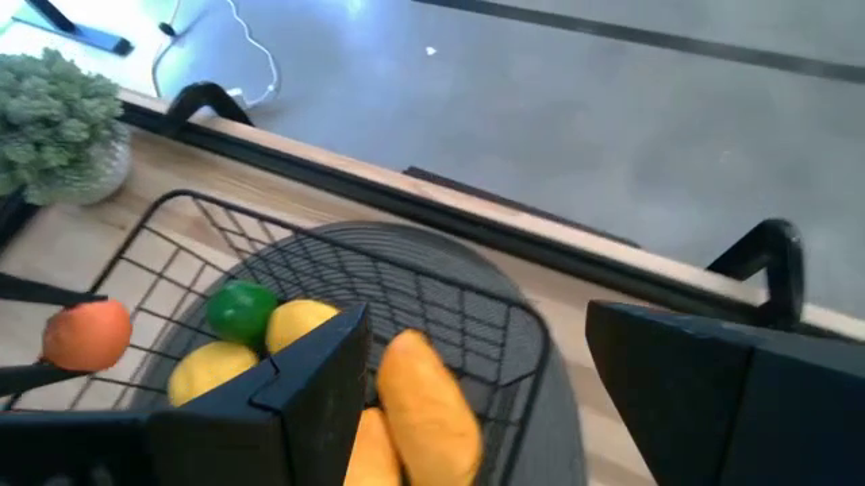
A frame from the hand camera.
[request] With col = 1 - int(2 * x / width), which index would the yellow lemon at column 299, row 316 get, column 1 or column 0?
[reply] Column 1
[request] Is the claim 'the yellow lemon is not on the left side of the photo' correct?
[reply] No
